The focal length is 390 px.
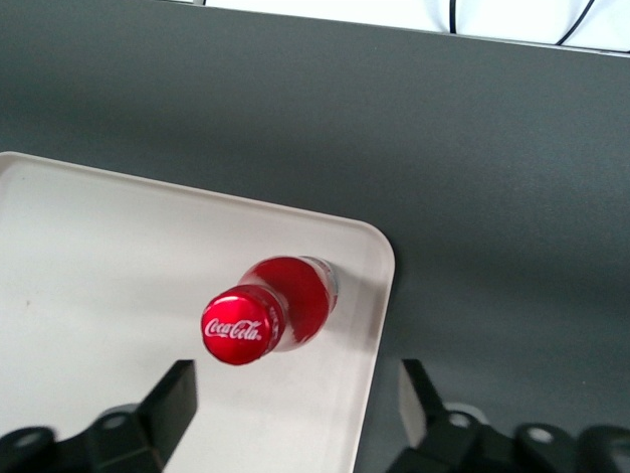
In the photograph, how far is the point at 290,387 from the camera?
0.32 meters

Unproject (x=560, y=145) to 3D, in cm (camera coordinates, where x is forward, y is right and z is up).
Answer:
(31.0, 19.9, 7.4)

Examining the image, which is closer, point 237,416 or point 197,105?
point 237,416

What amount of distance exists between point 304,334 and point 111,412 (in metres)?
0.24

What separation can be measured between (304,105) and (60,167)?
22.9 cm

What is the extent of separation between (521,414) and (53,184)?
0.45m

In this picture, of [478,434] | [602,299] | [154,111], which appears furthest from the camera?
[154,111]

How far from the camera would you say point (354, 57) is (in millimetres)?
331

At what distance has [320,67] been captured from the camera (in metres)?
0.33

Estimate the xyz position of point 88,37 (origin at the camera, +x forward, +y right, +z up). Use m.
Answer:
(0.357, -0.209, 0.184)

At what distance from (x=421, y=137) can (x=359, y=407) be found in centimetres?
22.7

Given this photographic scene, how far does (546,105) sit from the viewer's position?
31.3cm

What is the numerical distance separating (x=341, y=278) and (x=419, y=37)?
0.21 metres

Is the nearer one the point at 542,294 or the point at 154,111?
the point at 542,294

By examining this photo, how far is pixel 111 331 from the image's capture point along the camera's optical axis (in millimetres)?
337

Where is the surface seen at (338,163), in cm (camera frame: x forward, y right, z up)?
(32.7, 1.9, 6.1)

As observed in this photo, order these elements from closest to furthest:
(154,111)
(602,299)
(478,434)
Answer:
(478,434), (602,299), (154,111)

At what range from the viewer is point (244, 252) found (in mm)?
329

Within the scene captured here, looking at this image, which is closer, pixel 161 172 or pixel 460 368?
pixel 460 368

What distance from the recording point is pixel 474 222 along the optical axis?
0.31 metres

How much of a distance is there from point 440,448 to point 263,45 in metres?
0.34

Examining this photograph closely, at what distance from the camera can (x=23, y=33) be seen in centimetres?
36.3

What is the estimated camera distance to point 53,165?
35.2cm
